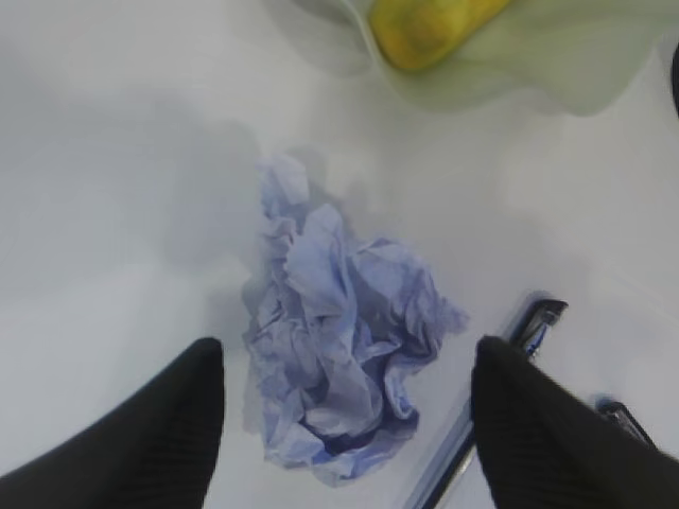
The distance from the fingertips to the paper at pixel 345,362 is 0.03 m.
